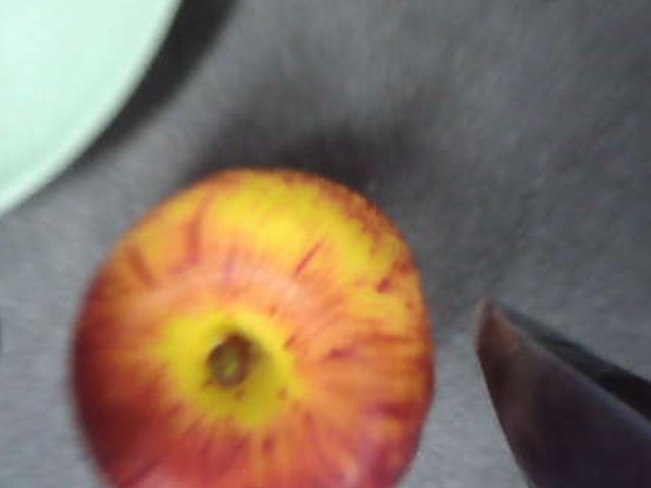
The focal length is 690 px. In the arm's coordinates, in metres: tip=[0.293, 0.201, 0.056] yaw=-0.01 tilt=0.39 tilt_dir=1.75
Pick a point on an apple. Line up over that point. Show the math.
Apple: pixel (254, 350)
Where the gripper would land: (241, 318)
Gap right in the image ≈ 0.003 m
Gap up in the image ≈ -0.002 m
Image right, in the arm's axes = (cos(yaw), sin(yaw)) = (cos(-0.01), sin(-0.01)) = (1.000, -0.010)
Image up, in the arm's axes = (-sin(yaw), cos(yaw)) = (0.010, 1.000)
Move = gap right · image right + gap up · image up = 0.003 · (1.000, -0.010) + (-0.002) · (0.010, 1.000) = (0.003, -0.002) m
Target = tip + move = (0.293, 0.201) + (0.003, -0.002) = (0.296, 0.199) m
Length of the move = √(0.003² + (-0.002)²) = 0.004 m
Already lined up (within 0.02 m)? 0.004 < 0.02, so yes
